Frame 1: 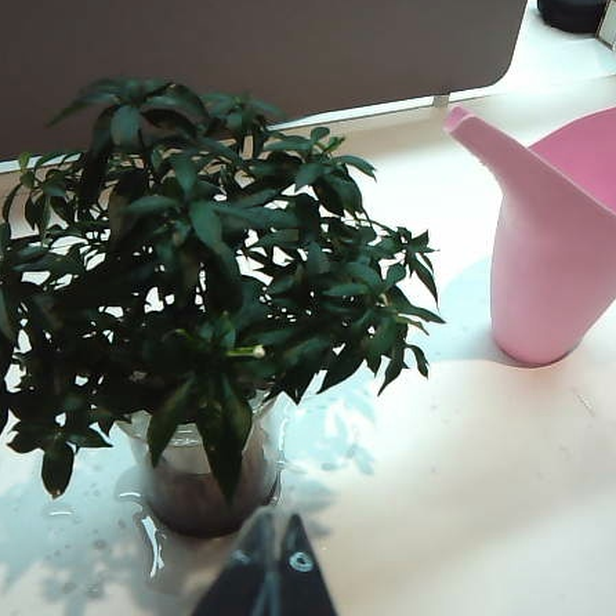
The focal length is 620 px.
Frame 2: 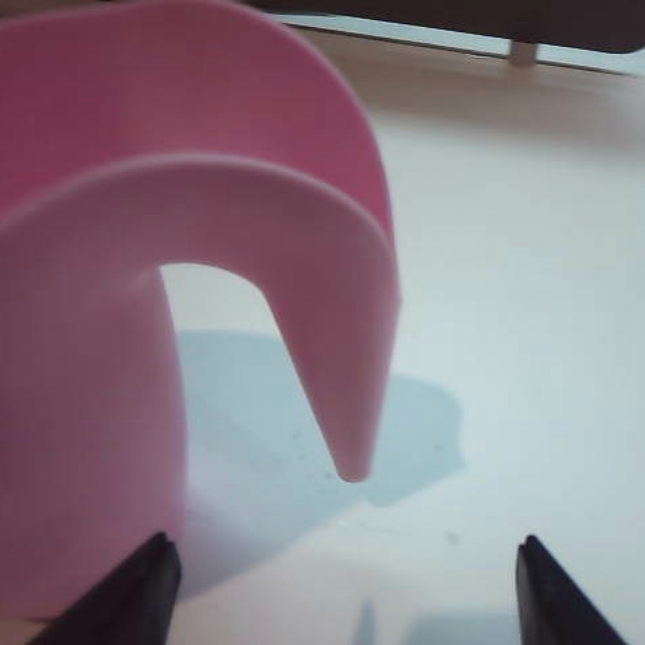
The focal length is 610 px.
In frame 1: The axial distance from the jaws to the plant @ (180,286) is 0.134 meters.
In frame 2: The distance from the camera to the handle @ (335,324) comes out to 0.150 meters.
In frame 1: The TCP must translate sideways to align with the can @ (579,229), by 0.173 meters to the right.
